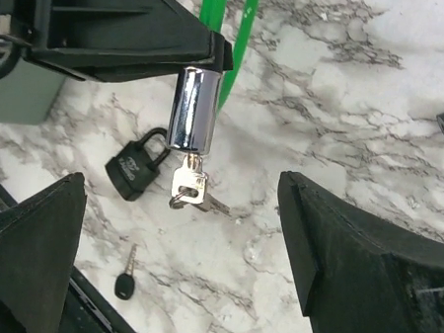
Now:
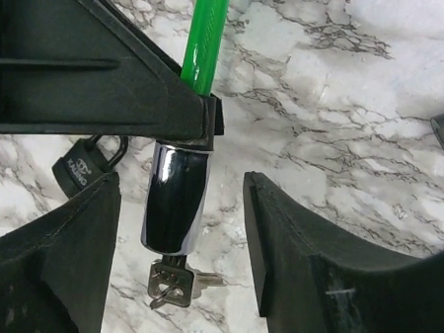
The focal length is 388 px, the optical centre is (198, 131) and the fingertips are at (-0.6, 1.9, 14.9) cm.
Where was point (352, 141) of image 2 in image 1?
[369, 140]
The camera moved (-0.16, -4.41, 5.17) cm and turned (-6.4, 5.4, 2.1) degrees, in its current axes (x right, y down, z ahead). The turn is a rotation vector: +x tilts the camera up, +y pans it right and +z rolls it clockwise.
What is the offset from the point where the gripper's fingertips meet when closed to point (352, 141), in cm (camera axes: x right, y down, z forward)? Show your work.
Match in image 1: (369, 140)
Lens distortion: small
Without the rotation = (369, 140) rotated by (6.4, -5.4, -2.1) degrees = (327, 92)
Shift in y = 92 - 141 = -49 px
Pixels from centre = 92 - 131 = -39 px
Depth = (focal length * move down - pixels from centre * move ahead) / shift = (388 * (-4.41) - (-39) * 5.17) / (-49) = (-1711.08 - (-201.63)) / (-49) = -1509.45 / (-49) = 30.8 cm
Right of the camera = (x - centre x) * depth / focal length = (352 - 198) * 30.8 / 388 = 12.2 cm
Down from the camera = (y - centre y) * depth / focal length = (141 - 131) * 30.8 / 388 = 0.8 cm
Offset = (right, down, depth) - fingertips = (12.2, 0.8, 30.8) - (-0.6, 1.9, 14.9) = (12.8, -1.1, 15.9) cm
Between the fingers? no
